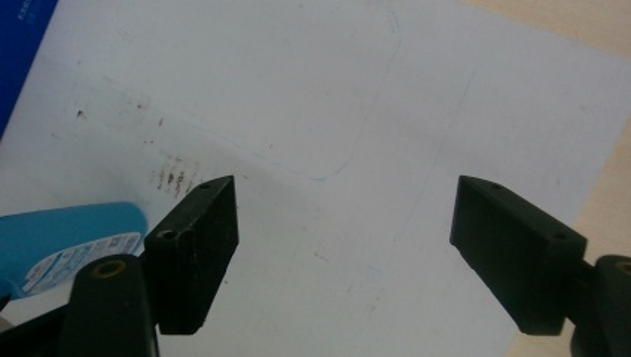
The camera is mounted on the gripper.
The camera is 30.5 cm above the table.
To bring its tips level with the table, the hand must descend 19.3 cm.
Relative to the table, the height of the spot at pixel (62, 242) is 9.4 cm.
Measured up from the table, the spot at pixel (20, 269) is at 12.1 cm.
